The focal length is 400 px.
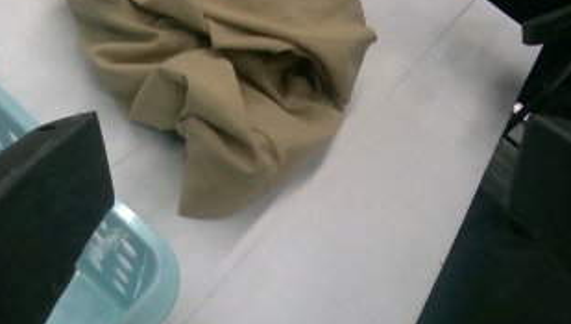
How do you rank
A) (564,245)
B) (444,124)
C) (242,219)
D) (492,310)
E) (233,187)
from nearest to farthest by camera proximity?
(564,245) → (233,187) → (242,219) → (492,310) → (444,124)

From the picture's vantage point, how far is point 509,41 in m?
0.50

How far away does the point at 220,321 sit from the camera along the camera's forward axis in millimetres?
210

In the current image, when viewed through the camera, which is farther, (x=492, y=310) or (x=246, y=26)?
(x=492, y=310)

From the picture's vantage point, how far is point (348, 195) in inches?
11.22

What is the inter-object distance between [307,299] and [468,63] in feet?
1.10

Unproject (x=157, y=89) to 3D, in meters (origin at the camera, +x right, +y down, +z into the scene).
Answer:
(-0.069, -0.039, 0.218)

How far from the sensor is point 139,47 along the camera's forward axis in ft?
0.74

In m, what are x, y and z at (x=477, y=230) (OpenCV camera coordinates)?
(0.150, 0.054, 0.312)

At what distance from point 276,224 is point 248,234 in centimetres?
1.9

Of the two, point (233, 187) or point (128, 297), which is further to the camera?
point (233, 187)

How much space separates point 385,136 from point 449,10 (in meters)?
0.26

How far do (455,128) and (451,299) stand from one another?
0.546 feet

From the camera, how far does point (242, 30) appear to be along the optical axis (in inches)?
9.14

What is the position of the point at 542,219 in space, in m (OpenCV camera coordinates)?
(0.052, 0.012, 0.081)

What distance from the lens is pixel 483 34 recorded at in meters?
0.48

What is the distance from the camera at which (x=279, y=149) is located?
0.23 meters

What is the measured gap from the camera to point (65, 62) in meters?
0.26

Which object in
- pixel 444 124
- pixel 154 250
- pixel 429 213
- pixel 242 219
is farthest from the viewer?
pixel 444 124

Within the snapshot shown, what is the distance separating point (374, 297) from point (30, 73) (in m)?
0.25

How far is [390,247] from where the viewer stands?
27.5 centimetres

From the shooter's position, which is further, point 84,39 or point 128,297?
point 84,39

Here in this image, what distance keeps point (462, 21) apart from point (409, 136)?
23.2 centimetres
